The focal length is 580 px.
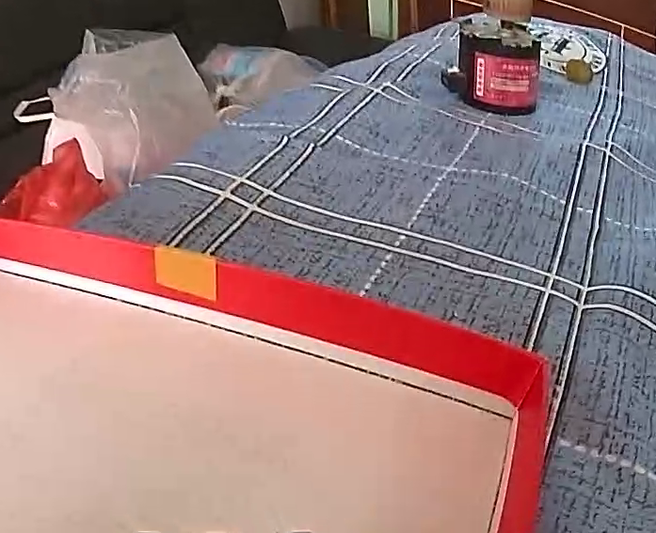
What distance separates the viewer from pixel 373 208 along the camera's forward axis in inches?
10.99

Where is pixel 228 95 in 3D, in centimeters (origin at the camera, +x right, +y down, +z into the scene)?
(-14.7, -27.8, 89.1)

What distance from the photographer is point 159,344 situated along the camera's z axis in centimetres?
19.5

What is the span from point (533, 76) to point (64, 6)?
88.3 centimetres

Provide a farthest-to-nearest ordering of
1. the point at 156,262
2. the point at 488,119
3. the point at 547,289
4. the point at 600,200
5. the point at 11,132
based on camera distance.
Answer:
the point at 11,132
the point at 488,119
the point at 600,200
the point at 547,289
the point at 156,262

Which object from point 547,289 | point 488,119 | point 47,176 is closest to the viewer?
point 547,289

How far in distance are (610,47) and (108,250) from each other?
1.791ft

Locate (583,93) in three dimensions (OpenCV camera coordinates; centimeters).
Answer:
(21.0, -15.0, 42.8)

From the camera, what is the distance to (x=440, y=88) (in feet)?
1.317

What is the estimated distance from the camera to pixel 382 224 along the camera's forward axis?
0.269 meters

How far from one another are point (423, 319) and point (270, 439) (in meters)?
0.059

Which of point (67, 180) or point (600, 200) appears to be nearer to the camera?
point (600, 200)

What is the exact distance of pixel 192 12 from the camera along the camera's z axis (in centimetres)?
109.3

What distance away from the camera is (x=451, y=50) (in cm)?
46.7

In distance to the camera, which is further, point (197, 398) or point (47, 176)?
point (47, 176)

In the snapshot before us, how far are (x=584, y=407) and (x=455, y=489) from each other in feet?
0.200

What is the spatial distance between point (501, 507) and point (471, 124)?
26.5 cm

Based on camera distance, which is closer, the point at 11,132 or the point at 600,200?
the point at 600,200

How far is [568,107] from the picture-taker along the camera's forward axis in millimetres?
401

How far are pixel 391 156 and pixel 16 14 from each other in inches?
34.40

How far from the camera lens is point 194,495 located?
149 mm

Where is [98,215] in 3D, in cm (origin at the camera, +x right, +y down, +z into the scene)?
(-11.3, -2.9, 27.5)

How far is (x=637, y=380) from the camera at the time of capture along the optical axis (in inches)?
7.57
